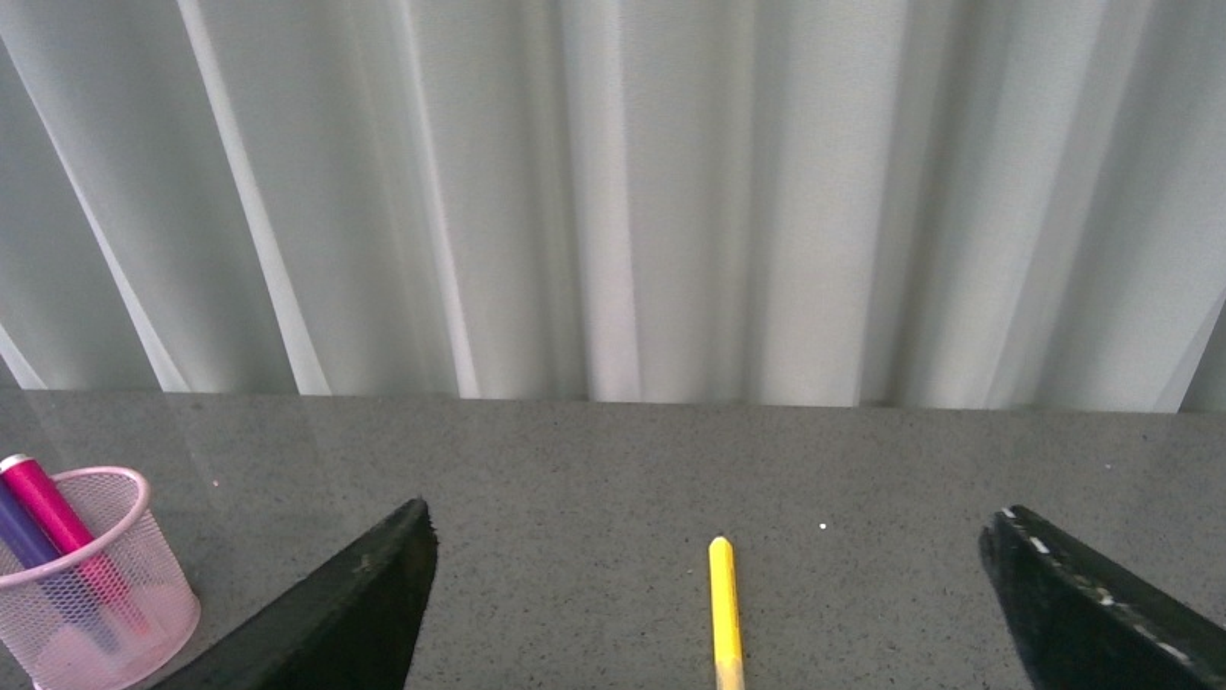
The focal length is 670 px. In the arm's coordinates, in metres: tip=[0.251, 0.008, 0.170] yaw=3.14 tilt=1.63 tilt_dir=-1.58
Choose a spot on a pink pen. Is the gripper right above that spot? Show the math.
Pink pen: pixel (34, 488)
Spot straight below the gripper: below the picture
Offset right in the picture ≈ -0.358 m
Offset up in the picture ≈ 0.219 m
Picture right, in the arm's axes = (cos(yaw), sin(yaw)) = (cos(3.14), sin(3.14)) = (-1.000, 0.002)
Picture up, in the arm's axes = (-sin(yaw), cos(yaw)) = (-0.002, -1.000)
Move = offset right × picture right + offset up × picture up = -0.358 × (-1.000, 0.002) + 0.219 × (-0.002, -1.000) = (0.358, -0.220) m
New position = tip + move = (0.251, 0.008) + (0.358, -0.220) = (0.609, -0.212) m
Length of the move = √(0.358² + (-0.220)²) = 0.420 m
Lined up (within 0.02 m)? 0.420 ≥ 0.02, so no
